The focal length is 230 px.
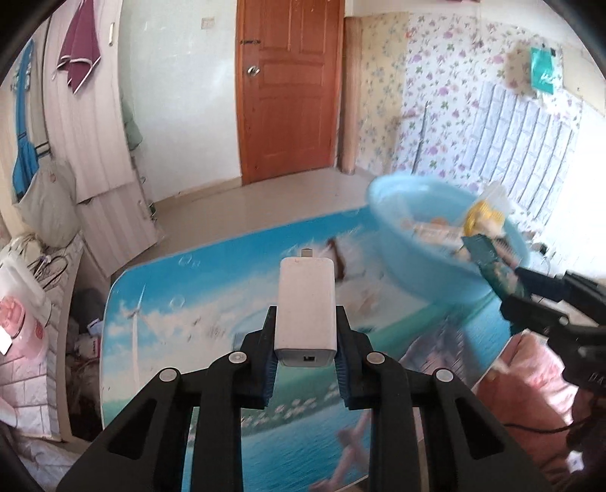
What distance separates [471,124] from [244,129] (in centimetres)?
145.3

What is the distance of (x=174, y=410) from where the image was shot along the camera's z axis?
0.161 ft

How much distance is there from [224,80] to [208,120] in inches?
11.50

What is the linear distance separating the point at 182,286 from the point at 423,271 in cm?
28.7

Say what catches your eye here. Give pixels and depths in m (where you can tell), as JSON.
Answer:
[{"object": "white charger block", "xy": [306, 309], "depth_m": 0.093}, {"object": "table", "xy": [159, 302], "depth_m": 0.247}, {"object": "dark band", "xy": [341, 260]}]

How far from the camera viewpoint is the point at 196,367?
0.189 meters

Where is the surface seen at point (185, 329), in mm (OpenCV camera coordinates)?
(-129, 84, 223)

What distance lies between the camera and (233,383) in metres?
0.063

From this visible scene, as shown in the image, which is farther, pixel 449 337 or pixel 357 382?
pixel 449 337

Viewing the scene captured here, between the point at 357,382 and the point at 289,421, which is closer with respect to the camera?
the point at 357,382

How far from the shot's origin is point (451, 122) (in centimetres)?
101.6

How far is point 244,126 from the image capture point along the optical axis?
139.8 centimetres

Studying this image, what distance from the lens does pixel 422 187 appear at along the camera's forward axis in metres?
0.339

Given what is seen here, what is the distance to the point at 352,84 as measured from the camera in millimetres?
1443

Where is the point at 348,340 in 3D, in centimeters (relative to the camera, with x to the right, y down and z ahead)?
(1.8, 3.4, 8.5)

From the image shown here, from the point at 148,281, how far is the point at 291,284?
0.897ft

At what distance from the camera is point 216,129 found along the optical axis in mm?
1310
